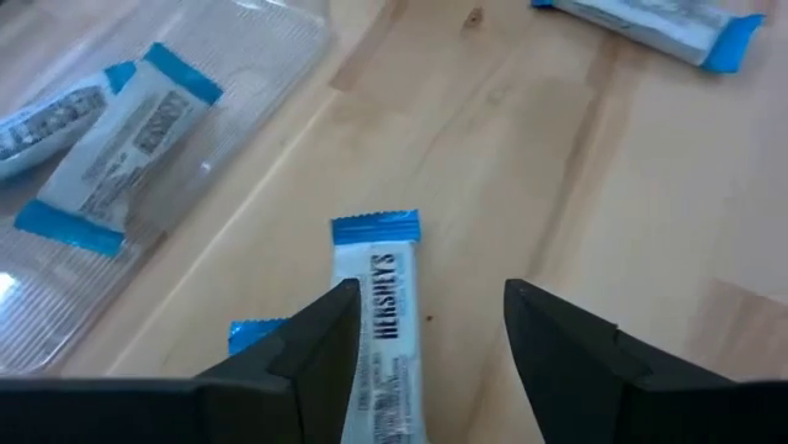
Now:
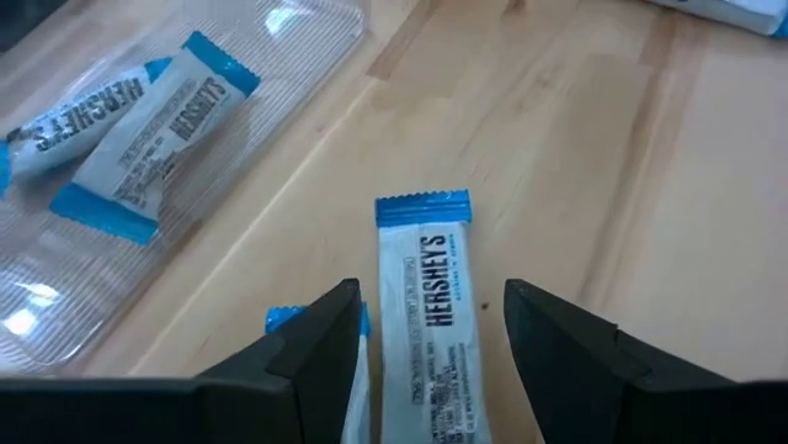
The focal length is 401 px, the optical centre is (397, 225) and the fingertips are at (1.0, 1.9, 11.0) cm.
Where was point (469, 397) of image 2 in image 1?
[409, 403]
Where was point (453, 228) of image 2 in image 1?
[402, 247]
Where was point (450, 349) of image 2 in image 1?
[394, 360]
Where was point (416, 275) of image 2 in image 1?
[367, 291]
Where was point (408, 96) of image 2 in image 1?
[367, 110]
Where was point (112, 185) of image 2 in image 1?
[77, 201]
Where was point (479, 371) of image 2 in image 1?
[420, 380]
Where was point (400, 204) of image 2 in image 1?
[354, 223]
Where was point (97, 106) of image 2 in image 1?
[58, 115]
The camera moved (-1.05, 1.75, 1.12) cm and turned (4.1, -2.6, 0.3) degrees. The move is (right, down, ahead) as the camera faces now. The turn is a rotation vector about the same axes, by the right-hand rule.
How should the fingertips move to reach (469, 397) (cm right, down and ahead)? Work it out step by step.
Match in image 1: (409, 403)
Lens distortion: small
Without the rotation = (409, 403) rotated by (-4.1, 2.6, -0.3) degrees = (429, 439)
Shift in y = 439 - 397 = 42 px
Pixels from centre = 439 - 225 = 214 px
Depth = (focal length · move down - pixels from centre · move ahead) / shift = (401 · 1.75 - 214 · 1.12) / 42 = (701.75 - 239.68) / 42 = 462.07 / 42 = 11.0 cm
Right of the camera = (x - centre x) · depth / focal length = (469 - 397) · 11.0 / 401 = 2.0 cm
Down from the camera = (y - centre y) · depth / focal length = (397 - 225) · 11.0 / 401 = 4.7 cm
Offset = (right, down, depth) - fingertips = (2.0, 4.7, 11.0) - (1.0, 1.9, 11.0) = (1.0, 2.8, 0.0) cm
Is that point where the fingertips would close? no
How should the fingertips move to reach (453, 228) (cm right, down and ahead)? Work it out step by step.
Match in image 1: (402, 247)
Lens distortion: small
Without the rotation = (402, 247) rotated by (-4.1, 2.6, -0.3) degrees = (421, 276)
Shift in y = 276 - 228 = 48 px
Pixels from centre = 276 - 225 = 51 px
Depth = (focal length · move down - pixels from centre · move ahead) / shift = (401 · 1.75 - 51 · 1.12) / 48 = (701.75 - 57.12) / 48 = 644.63 / 48 = 13.4 cm
Right of the camera = (x - centre x) · depth / focal length = (453 - 397) · 13.4 / 401 = 1.9 cm
Down from the camera = (y - centre y) · depth / focal length = (228 - 225) · 13.4 / 401 = 0.1 cm
Offset = (right, down, depth) - fingertips = (1.9, 0.1, 13.4) - (1.0, 1.9, 11.0) = (0.9, -1.8, 2.4) cm
Is that point where the fingertips would close? no
